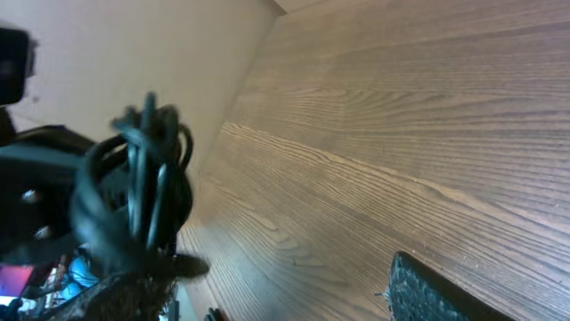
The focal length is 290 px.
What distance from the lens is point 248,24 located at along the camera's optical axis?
90.9cm

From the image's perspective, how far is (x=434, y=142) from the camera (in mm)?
368

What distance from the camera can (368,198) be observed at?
0.409 meters

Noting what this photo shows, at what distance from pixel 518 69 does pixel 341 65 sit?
0.304m

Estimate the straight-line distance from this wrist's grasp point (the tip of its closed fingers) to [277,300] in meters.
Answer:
0.415

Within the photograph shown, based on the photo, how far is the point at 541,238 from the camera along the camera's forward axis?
10.13 inches

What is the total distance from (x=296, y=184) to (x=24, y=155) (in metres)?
0.429

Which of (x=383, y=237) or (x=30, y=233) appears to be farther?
(x=383, y=237)

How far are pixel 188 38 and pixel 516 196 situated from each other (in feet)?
2.745

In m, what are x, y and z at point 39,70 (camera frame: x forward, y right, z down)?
(0.677, -0.575, -0.208)

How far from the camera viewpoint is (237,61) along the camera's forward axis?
3.014 feet

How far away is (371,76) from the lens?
500mm

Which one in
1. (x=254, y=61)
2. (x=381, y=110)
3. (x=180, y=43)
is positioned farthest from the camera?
(x=254, y=61)

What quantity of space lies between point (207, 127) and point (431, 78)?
0.672 metres

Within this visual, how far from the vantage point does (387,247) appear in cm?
36.0

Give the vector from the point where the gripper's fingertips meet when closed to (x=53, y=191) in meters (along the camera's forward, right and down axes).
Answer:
(0.054, -0.119, -0.018)

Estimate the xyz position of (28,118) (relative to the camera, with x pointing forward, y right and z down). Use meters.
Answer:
(0.683, -0.605, -0.097)

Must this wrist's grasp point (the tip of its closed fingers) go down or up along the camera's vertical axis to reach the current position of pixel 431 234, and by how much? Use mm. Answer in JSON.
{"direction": "down", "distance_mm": 52}

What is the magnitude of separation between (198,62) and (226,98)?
0.443ft

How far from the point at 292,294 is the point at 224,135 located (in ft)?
1.801

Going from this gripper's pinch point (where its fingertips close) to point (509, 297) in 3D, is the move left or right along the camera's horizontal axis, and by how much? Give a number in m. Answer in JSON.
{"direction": "right", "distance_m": 0.204}

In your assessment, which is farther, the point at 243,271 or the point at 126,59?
the point at 126,59

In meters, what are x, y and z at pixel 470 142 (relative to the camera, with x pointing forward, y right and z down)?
(0.334, 0.219, -0.019)

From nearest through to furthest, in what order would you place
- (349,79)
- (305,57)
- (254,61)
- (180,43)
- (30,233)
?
(30,233) → (349,79) → (305,57) → (180,43) → (254,61)

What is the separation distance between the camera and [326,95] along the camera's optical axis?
1.884 ft

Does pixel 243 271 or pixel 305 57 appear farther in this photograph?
pixel 305 57

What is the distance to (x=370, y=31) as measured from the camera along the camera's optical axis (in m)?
0.550
